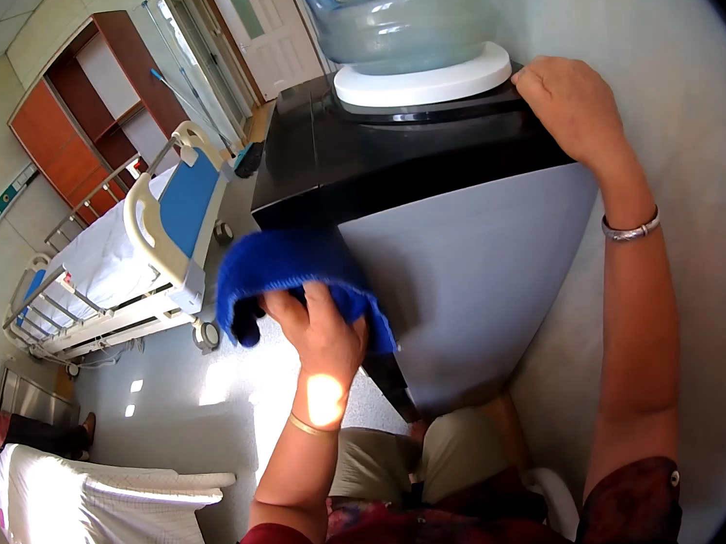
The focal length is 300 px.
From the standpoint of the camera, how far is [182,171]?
1.134 metres

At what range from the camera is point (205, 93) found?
2302 mm

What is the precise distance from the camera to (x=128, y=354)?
1.491 m

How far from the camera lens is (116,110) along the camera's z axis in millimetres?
1853

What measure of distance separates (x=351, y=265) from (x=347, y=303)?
30mm

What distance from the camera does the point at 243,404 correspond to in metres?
1.139

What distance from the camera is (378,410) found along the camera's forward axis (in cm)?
102.8

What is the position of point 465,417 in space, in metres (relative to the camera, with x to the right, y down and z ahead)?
(0.216, 0.298, 0.538)

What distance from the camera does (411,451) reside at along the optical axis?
2.494 ft

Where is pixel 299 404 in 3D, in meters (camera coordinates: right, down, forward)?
(-0.062, 0.134, 0.276)

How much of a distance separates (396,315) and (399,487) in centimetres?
43.5

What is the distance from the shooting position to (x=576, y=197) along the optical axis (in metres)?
0.216

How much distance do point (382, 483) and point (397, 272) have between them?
460mm

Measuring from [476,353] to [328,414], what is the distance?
30.0 centimetres

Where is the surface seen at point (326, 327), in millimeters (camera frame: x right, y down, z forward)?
(-28, 43, 226)

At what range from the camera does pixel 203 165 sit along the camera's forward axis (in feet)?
4.187

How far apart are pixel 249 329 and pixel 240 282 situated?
3.49 inches
